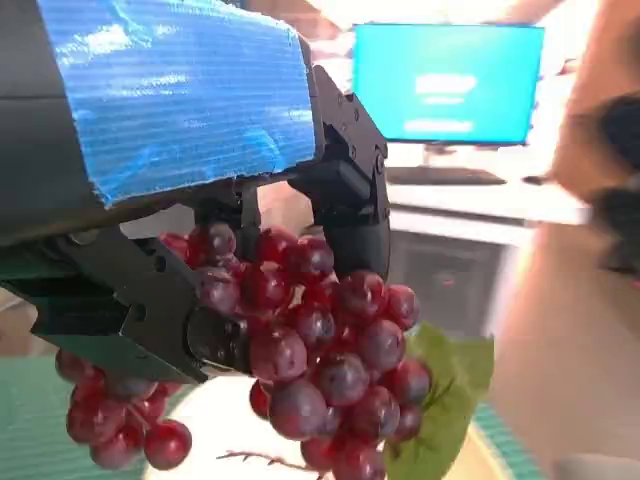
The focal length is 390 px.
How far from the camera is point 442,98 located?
1.270 m

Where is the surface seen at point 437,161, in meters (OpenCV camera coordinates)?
(0.446, -0.304, 1.470)

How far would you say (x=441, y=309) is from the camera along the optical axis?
171.8 centimetres

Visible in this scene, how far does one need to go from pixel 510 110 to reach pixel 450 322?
0.911 metres

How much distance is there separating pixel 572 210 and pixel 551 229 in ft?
9.545

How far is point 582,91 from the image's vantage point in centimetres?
324.3

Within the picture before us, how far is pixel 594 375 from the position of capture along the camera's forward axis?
1.697 meters

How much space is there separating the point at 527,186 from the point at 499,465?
1258 mm

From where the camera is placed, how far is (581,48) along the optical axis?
317.3 centimetres

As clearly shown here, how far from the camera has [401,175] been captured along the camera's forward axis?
129.5 cm

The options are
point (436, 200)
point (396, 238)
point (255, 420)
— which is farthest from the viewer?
point (396, 238)

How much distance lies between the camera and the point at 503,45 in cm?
121.2

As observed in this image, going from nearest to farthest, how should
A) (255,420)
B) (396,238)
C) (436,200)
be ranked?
(255,420) < (436,200) < (396,238)

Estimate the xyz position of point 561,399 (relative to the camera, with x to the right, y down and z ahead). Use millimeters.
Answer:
(966, 625, 1544)

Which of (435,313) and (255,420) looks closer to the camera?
(255,420)

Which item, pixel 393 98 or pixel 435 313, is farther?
pixel 435 313

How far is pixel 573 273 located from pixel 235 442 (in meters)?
3.039

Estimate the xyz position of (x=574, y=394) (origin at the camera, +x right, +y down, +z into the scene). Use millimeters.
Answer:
(1041, 619, 1580)

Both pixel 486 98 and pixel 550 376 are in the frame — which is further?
pixel 550 376

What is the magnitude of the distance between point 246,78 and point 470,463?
0.320 m

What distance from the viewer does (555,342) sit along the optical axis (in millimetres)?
1917

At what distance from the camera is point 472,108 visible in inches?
50.18

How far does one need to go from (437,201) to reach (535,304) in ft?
4.928
